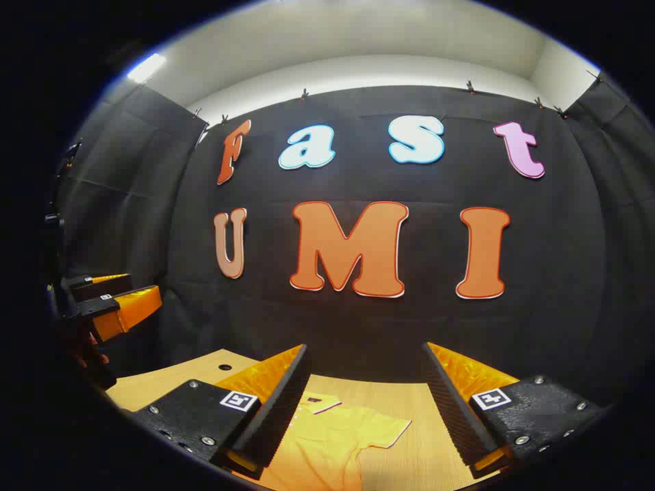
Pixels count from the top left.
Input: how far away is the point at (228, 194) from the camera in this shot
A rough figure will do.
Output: From the look of it, the point at (228, 194) is 0.80 metres from the camera.
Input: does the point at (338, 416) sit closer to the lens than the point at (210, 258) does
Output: yes
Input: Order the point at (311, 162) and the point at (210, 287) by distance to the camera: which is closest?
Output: Weighing the point at (311, 162) against the point at (210, 287) for camera distance, the nearer is the point at (311, 162).
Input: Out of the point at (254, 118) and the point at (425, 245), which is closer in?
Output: Between the point at (425, 245) and the point at (254, 118), the nearer to the camera turns out to be the point at (425, 245).
